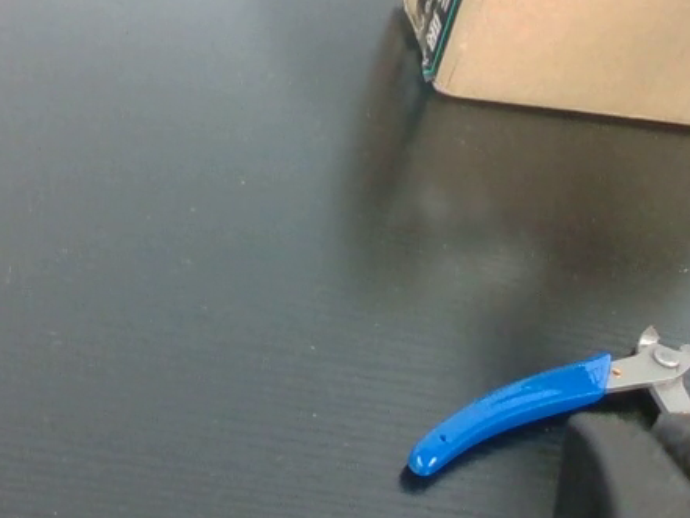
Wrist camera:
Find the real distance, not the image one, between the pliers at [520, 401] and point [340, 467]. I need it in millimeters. 56 mm
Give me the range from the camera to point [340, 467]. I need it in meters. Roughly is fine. 0.26 m
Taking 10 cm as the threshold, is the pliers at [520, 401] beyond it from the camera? yes
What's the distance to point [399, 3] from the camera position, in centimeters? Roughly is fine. 51 cm
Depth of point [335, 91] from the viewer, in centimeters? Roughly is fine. 43 cm
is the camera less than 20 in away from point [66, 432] yes
